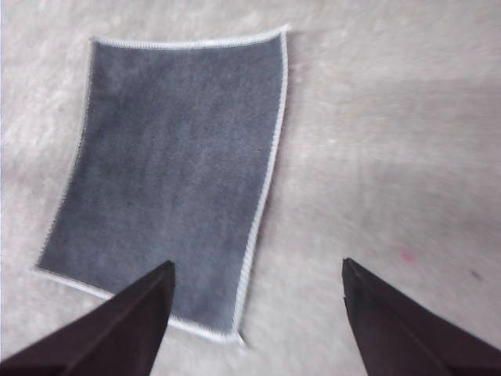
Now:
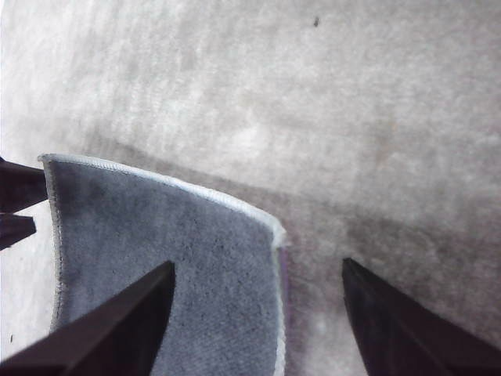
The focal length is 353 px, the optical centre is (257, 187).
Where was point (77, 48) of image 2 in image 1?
out of view
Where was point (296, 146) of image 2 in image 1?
[285, 16]
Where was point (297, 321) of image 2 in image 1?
[291, 84]
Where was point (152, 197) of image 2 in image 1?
[185, 60]
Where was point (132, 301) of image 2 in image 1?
on the gripper
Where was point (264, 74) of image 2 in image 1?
out of view
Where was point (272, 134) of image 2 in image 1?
[271, 14]
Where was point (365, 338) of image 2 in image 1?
on the gripper
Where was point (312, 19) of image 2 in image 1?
out of view
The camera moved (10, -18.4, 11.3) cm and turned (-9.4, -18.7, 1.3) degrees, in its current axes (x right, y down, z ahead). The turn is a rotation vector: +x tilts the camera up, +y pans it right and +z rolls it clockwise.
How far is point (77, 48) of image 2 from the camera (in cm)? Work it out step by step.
Match in image 1: out of view, so can't triangulate
Depth ≈ 36.5 cm
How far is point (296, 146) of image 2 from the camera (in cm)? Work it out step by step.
Match in image 1: (285, 16)
Lens distortion: small
Without the rotation = (285, 16) rotated by (9.4, 18.7, -1.3) degrees = (413, -85)
Parallax in y = -85 - 146 = -231 px
Pixels from centre = -85 - 187 = -272 px
Depth = (focal length × move down - pixels from centre × move ahead) / parallax = (353 × (-18.4) - (-272) × 11.3) / (-231) = (-6495.2 - (-3073.6)) / (-231) = -3421.6 / (-231) = 14.8 cm
